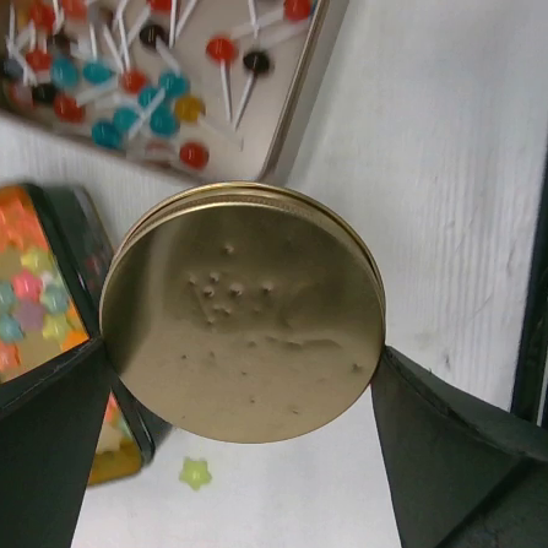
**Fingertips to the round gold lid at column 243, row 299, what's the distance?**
roughly 0.024 meters

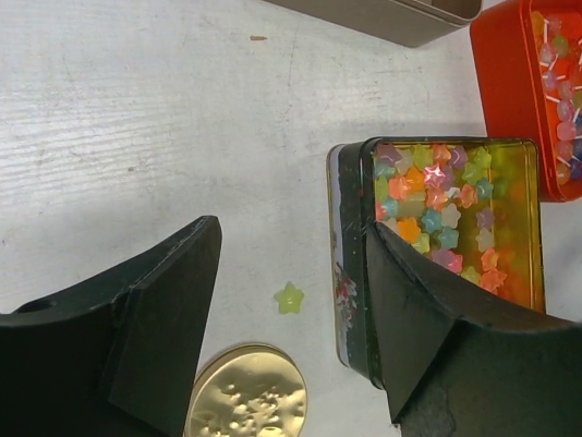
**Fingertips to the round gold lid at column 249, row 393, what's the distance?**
roughly 0.182 meters

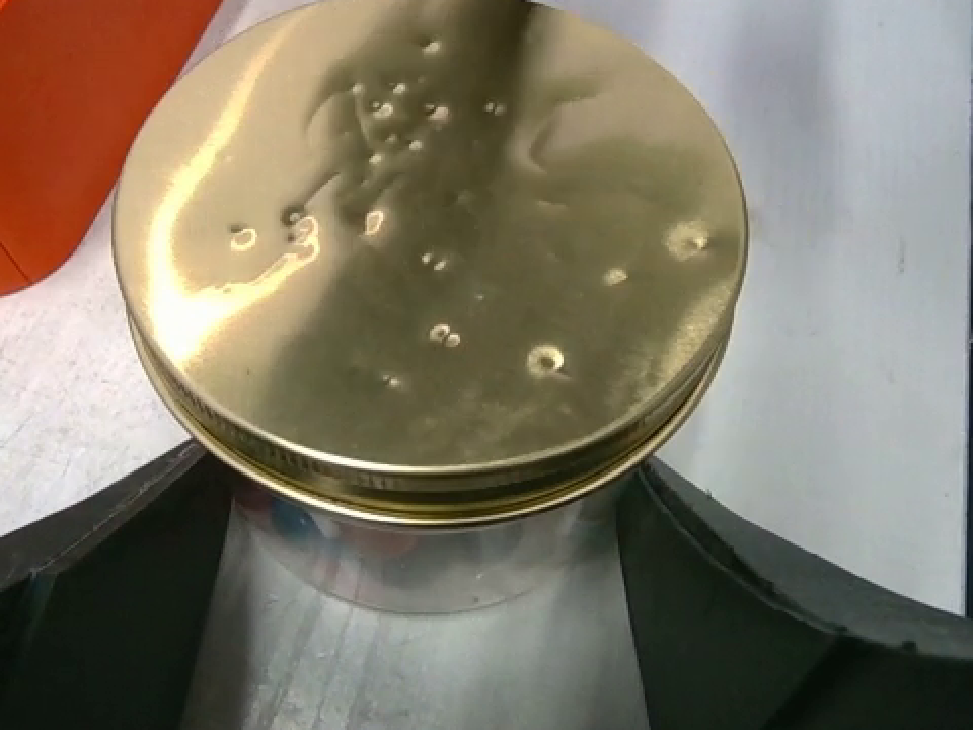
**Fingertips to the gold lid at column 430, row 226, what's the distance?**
roughly 0.063 meters

